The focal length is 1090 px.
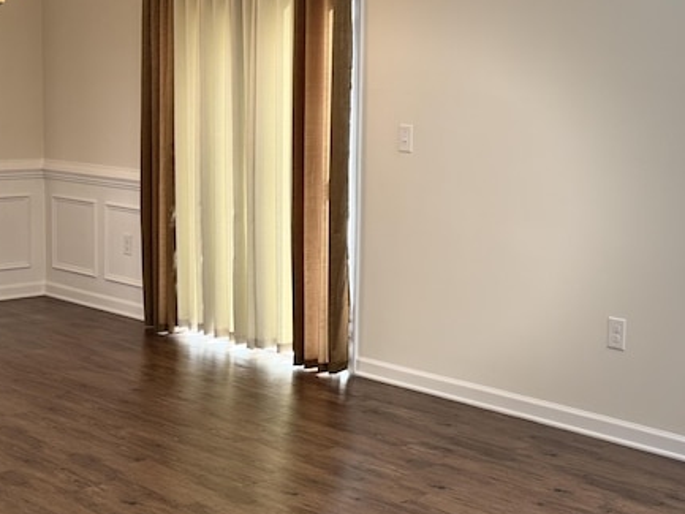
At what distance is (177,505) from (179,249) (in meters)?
2.67

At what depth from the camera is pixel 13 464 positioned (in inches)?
167

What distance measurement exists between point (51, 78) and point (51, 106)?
193 millimetres

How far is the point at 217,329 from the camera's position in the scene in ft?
20.3

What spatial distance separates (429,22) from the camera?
5.08 metres

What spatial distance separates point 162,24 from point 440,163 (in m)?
2.06

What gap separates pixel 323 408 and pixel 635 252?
1.56 m

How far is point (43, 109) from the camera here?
7.53 meters

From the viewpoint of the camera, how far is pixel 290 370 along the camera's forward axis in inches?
222

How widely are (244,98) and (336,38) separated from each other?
0.79 meters

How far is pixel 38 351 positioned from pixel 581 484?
10.5 feet

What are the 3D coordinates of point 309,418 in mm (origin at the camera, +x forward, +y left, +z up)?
(4855, 146, -709)

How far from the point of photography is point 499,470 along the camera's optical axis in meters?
4.23

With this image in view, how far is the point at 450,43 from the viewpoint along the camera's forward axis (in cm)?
501

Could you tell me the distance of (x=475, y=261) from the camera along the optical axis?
5.02 m

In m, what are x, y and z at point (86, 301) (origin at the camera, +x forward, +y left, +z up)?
(7.27, 1.69, -0.29)

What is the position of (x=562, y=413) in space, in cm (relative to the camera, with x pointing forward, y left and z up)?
(475, -95, -67)

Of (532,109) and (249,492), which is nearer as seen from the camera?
(249,492)

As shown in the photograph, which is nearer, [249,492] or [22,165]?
[249,492]

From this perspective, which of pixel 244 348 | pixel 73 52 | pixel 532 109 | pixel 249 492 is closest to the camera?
pixel 249 492

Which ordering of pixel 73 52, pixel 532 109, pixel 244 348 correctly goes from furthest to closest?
1. pixel 73 52
2. pixel 244 348
3. pixel 532 109

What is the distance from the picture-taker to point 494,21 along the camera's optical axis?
484 cm
